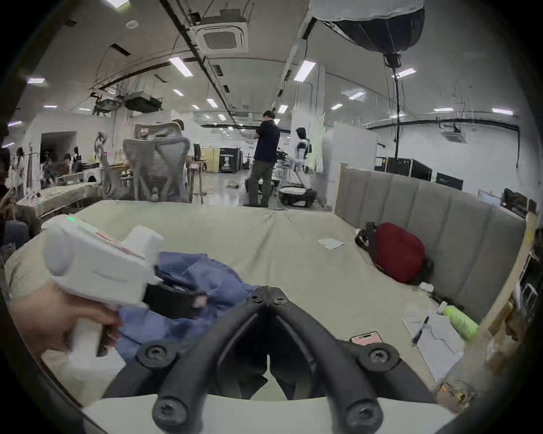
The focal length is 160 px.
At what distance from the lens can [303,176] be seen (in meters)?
3.021

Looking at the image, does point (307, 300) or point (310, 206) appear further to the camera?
point (310, 206)

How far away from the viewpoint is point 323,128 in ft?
10.728

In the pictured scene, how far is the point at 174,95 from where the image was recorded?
4935 mm

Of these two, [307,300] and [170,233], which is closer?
[307,300]

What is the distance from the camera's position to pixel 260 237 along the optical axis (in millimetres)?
665

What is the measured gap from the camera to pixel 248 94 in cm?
612.3

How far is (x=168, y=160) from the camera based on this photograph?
3.012ft

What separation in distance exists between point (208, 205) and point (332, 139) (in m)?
2.722

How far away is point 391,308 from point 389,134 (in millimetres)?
7982

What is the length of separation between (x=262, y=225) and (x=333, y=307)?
1.726ft

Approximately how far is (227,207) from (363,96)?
8103mm

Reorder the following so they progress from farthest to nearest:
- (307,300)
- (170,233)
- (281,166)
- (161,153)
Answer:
(281,166)
(161,153)
(170,233)
(307,300)

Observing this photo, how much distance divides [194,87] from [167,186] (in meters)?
6.915

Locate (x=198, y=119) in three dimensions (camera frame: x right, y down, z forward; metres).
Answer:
(-3.571, -4.776, 6.366)

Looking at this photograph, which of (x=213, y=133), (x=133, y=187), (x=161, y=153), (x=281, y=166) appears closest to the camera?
(x=161, y=153)

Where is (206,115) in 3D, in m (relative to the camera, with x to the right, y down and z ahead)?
(-3.135, -4.917, 6.362)

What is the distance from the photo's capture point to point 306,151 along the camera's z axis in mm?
2753

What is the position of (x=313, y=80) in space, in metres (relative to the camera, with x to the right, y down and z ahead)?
(1.577, -5.164, 4.477)

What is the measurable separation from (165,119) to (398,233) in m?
7.667

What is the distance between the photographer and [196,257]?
0.419m

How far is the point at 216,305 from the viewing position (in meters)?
0.273

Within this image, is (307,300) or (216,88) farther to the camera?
(216,88)
